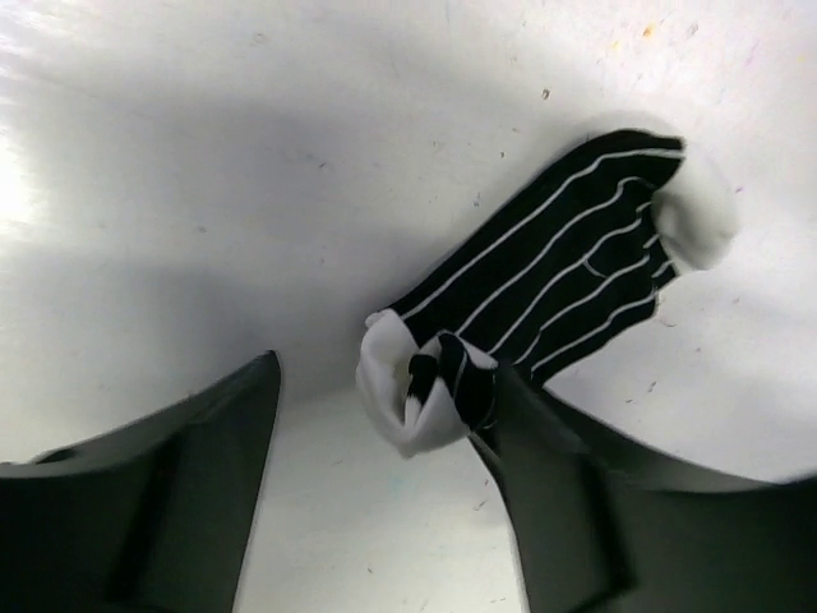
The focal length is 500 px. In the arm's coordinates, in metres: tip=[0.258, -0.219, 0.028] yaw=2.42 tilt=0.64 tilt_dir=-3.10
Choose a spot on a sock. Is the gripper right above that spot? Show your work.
Sock: pixel (566, 268)
Going straight down, the gripper lands at: (366, 346)
Error right in the picture ≈ 0.080 m
Error up in the picture ≈ 0.014 m
Picture right, in the arm's axes = (cos(yaw), sin(yaw)) = (cos(2.42), sin(2.42)) = (-0.751, 0.661)
Picture up, in the arm's axes = (-sin(yaw), cos(yaw)) = (-0.661, -0.751)
Move = error right · picture right + error up · picture up = 0.080 · (-0.751, 0.661) + 0.014 · (-0.661, -0.751) = (-0.069, 0.042) m
Goal = tip + move = (0.258, -0.219) + (-0.069, 0.042) = (0.189, -0.177) m
Length of the move = √((-0.069)² + 0.042²) = 0.081 m
Lined up (within 0.02 m)? 0.081 ≥ 0.02, so no
